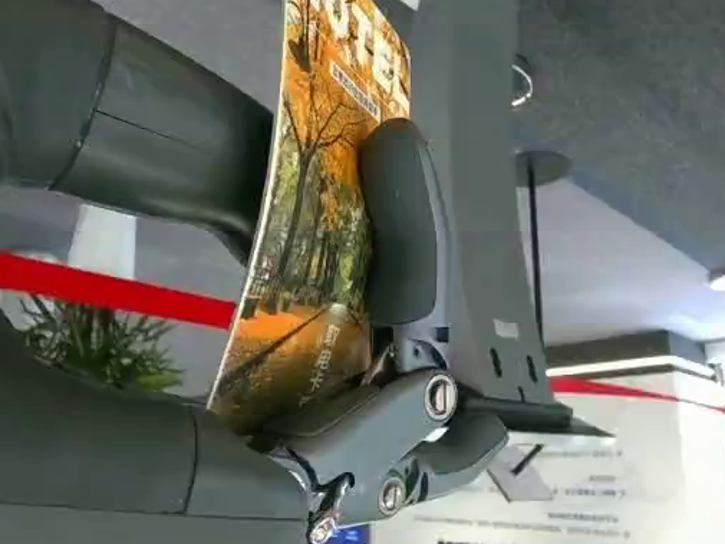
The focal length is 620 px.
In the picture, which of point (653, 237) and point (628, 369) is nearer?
point (653, 237)

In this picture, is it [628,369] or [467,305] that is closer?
[467,305]

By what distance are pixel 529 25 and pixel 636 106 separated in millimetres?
564

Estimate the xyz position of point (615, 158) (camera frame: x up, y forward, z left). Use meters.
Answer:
(0.418, 2.266, -0.932)

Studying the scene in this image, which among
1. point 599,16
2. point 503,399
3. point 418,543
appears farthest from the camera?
point 418,543

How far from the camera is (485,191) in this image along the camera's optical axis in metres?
1.136

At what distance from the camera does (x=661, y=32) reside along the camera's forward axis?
1587mm

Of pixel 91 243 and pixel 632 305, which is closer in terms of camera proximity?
pixel 91 243

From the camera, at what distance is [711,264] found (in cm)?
340.3

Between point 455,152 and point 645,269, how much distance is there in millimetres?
2789

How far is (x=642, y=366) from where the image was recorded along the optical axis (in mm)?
4964

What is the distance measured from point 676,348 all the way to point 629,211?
2.754 meters

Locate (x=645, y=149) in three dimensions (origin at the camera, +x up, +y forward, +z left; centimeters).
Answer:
(43.7, 219.7, -101.3)

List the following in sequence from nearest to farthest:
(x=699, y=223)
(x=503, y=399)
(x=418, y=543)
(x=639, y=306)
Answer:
(x=503, y=399), (x=699, y=223), (x=639, y=306), (x=418, y=543)

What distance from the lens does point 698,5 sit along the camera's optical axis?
1.494m

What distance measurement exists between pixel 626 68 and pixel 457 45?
0.814 metres

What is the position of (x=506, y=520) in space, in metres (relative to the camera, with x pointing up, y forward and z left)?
(-2.140, 5.273, -1.238)

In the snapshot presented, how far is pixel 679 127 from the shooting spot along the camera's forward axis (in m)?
2.033

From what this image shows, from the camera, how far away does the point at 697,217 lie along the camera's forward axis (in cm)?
278.4

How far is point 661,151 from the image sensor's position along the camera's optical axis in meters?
2.193

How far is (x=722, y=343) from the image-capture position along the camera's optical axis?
17.290 feet

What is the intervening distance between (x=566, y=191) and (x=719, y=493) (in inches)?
145.16

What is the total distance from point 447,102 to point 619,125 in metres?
1.161
